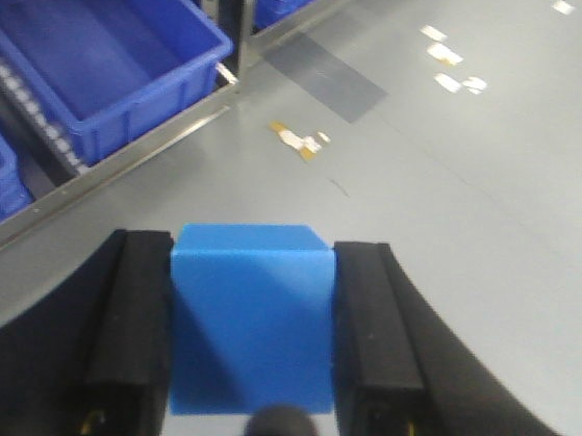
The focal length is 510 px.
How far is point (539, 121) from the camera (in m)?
1.464
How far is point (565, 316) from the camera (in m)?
1.134
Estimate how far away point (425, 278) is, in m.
1.160
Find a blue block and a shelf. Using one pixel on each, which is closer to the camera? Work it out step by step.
Blue block: at (252, 327), depth ~ 11.8 cm
Shelf: at (130, 157), depth ~ 107.8 cm
Compare the depths: 11.8 < 107.8
Closer to the camera: blue block
